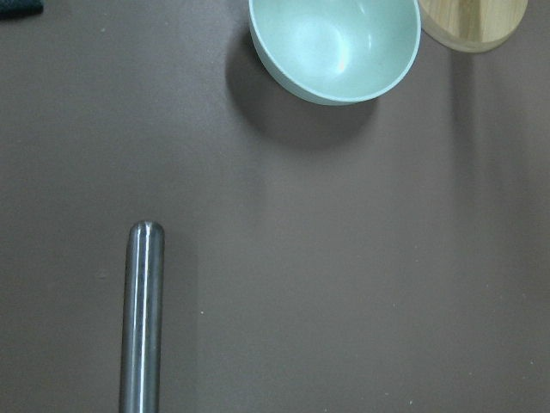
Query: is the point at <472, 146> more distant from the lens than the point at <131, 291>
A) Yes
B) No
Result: A
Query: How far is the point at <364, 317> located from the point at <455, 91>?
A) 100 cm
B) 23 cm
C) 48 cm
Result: B
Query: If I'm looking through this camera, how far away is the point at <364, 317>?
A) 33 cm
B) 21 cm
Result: A
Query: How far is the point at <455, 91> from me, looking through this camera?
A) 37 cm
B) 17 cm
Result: A
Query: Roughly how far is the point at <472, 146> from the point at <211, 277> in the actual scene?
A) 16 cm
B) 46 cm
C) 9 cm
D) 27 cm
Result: D
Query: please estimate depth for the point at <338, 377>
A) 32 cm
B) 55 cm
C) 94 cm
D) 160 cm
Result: A
